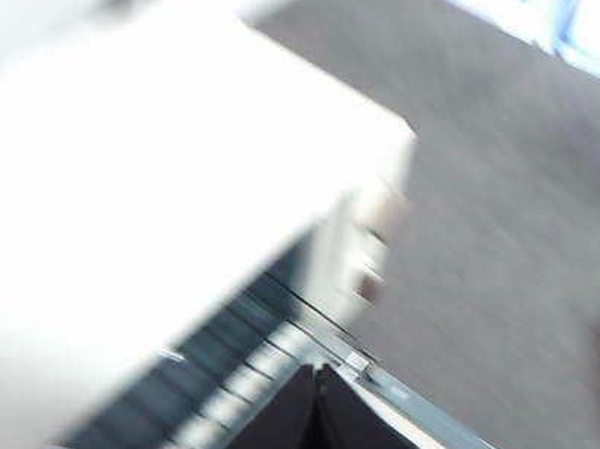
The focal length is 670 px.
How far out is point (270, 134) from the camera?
1.362ft

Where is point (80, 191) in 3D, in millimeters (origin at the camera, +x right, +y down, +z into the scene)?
(-119, -18, 370)

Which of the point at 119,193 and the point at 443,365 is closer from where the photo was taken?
the point at 119,193

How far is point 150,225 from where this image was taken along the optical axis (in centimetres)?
35.8

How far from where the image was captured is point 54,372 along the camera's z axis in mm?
298

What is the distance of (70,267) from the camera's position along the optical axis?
0.336 m

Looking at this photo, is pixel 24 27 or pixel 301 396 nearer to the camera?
pixel 301 396

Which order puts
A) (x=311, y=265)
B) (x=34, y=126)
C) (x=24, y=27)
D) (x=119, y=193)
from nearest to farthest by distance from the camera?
(x=119, y=193)
(x=34, y=126)
(x=311, y=265)
(x=24, y=27)

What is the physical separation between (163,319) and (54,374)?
0.053 meters

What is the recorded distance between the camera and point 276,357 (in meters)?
0.496

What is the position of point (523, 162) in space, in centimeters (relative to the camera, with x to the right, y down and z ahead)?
(24.6, -6.8, 73.8)

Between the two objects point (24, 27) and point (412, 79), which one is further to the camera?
point (412, 79)

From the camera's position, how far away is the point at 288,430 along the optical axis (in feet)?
0.327

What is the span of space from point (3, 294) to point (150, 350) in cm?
7.7

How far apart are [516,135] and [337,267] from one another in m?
0.391

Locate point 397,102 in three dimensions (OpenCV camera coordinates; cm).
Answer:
(11.4, -14.1, 78.7)

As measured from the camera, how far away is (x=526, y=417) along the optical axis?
531mm

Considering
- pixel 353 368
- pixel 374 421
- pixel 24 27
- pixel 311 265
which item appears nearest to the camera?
pixel 374 421

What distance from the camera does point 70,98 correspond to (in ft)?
1.375

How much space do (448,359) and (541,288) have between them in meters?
0.129

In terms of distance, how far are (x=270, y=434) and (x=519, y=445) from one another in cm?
47.3

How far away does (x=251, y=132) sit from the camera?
0.414m

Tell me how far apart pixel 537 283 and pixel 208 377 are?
1.074 feet
